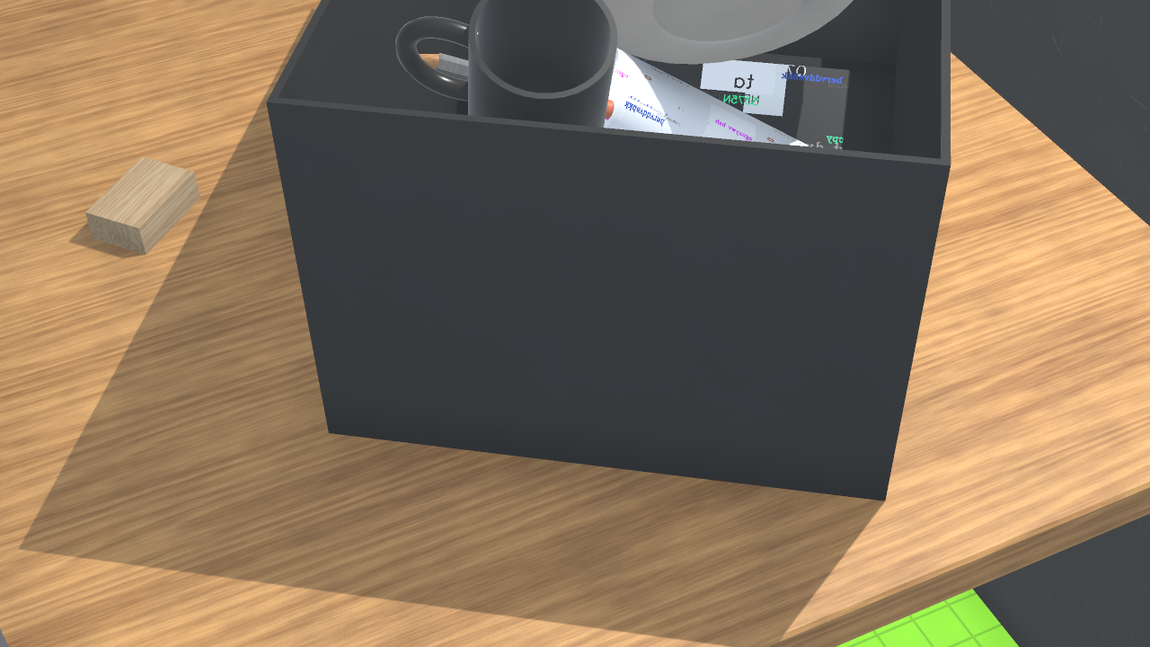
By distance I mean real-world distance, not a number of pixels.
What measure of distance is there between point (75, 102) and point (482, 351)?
0.45 m

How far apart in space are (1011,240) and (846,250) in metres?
0.30

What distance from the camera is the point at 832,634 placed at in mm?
756

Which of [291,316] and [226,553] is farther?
[291,316]

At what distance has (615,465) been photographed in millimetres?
814

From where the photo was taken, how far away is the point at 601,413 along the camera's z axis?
78.8cm

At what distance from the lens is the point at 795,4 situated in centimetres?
83.2

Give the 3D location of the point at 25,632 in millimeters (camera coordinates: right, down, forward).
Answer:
(-267, 150, 746)

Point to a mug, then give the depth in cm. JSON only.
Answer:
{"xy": [524, 59], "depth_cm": 76.4}

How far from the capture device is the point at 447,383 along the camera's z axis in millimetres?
792

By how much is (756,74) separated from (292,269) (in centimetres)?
30.3

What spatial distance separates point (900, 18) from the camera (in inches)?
41.33

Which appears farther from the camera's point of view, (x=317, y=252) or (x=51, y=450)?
(x=51, y=450)

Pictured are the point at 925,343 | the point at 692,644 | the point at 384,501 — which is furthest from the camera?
the point at 925,343

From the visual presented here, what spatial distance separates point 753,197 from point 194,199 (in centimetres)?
44.4

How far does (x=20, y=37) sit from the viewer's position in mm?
1123

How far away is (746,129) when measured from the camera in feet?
2.73

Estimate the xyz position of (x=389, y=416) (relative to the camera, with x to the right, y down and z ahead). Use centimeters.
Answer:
(-9.9, 5.0, 81.8)
